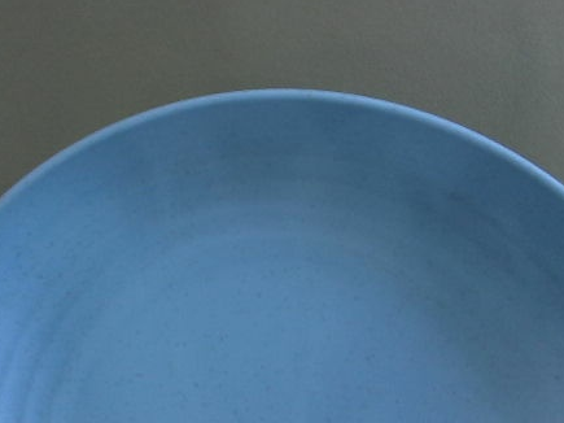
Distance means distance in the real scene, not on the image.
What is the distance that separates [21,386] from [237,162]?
9.2cm

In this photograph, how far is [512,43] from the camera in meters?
0.182

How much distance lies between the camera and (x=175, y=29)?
7.40 inches

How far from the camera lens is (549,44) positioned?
18.1 cm

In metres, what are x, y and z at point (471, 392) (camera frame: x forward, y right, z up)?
(0.177, 0.054, -0.052)

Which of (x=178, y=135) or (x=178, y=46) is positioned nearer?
(x=178, y=135)

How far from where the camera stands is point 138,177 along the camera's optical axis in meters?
0.166

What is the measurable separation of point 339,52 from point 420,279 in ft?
0.238

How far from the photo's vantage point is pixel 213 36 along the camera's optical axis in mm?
187

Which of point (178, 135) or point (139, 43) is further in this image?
point (139, 43)

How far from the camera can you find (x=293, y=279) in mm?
180

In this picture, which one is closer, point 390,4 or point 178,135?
point 178,135

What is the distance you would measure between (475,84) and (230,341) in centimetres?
10.6

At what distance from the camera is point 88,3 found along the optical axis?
19.0 centimetres

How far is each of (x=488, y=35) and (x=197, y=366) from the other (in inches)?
5.19

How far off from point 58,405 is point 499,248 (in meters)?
0.137

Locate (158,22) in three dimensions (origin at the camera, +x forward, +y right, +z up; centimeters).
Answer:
(18.8, -3.9, 6.0)

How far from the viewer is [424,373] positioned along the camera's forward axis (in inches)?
6.98

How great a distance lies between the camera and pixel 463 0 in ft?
0.599

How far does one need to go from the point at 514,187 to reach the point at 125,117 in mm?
117

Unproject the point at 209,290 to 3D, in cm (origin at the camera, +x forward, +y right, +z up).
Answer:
(18.1, -2.2, -2.4)
